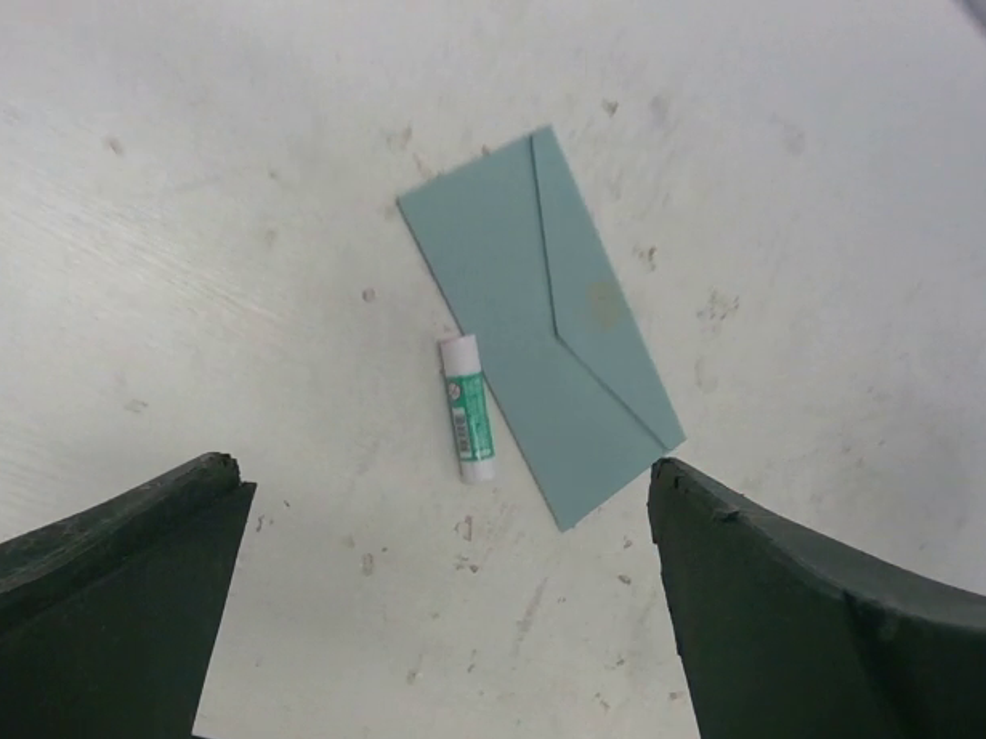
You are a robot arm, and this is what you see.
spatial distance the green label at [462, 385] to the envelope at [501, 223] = 9.8 cm
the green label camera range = 38.4 cm
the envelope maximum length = 22.0 cm
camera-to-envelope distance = 40.1 cm
